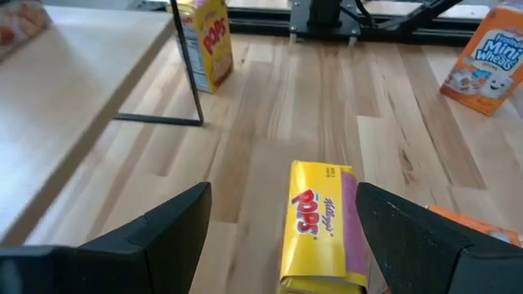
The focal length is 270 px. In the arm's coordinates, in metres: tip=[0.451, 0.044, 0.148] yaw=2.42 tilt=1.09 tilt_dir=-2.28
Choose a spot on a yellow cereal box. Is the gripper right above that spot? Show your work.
Yellow cereal box: pixel (324, 261)
Where the gripper would land: (285, 231)
Gap right in the image ≈ 0.017 m
Gap up in the image ≈ -0.016 m
Image right, in the arm's axes = (cos(yaw), sin(yaw)) = (cos(2.42), sin(2.42)) = (-0.751, 0.661)
Image up, in the arm's axes = (-sin(yaw), cos(yaw)) = (-0.661, -0.751)
Move = gap right * image right + gap up * image up = 0.017 * (-0.751, 0.661) + (-0.016) * (-0.661, -0.751) = (-0.002, 0.023) m
New position = tip + move = (0.451, 0.044) + (-0.002, 0.023) = (0.449, 0.067) m
Length of the move = sqrt((-0.002)^2 + 0.023^2) = 0.023 m
Lined up (within 0.02 m)? 0.023 >= 0.02, so no
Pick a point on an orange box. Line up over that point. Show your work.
Orange box: pixel (485, 76)
Where the gripper would land: (285, 231)
Gap right in the image ≈ 0.274 m
Gap up in the image ≈ 0.240 m
Image right, in the arm's axes = (cos(yaw), sin(yaw)) = (cos(2.42), sin(2.42)) = (-0.751, 0.661)
Image up, in the arm's axes = (-sin(yaw), cos(yaw)) = (-0.661, -0.751)
Move = gap right * image right + gap up * image up = 0.274 * (-0.751, 0.661) + 0.240 * (-0.661, -0.751) = (-0.364, 0.001) m
New position = tip + move = (0.451, 0.044) + (-0.364, 0.001) = (0.087, 0.045) m
Length of the move = sqrt((-0.364)^2 + 0.001^2) = 0.364 m
Already lined up (within 0.02 m)? 0.364 >= 0.02, so no
